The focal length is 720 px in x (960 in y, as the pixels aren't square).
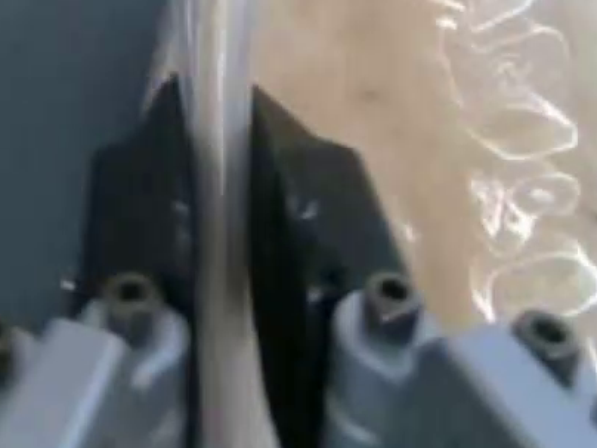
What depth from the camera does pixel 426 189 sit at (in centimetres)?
19.9

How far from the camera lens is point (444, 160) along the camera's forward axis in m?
0.199

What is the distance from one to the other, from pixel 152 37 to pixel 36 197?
0.053 metres

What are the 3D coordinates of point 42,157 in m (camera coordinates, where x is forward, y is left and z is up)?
(0.172, 0.063, 0.012)

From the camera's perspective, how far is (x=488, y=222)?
0.662 feet

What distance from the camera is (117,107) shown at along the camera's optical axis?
0.190 meters

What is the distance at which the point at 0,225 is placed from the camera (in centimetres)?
16.2

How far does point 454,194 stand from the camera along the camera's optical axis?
0.656 ft

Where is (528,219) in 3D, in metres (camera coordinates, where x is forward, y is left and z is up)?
(0.205, -0.058, 0.002)

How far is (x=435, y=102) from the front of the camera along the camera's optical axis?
19.7cm

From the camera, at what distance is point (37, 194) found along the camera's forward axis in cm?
17.0

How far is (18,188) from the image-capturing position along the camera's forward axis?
166 millimetres

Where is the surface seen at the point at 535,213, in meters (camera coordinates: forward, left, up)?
(0.206, -0.061, 0.003)
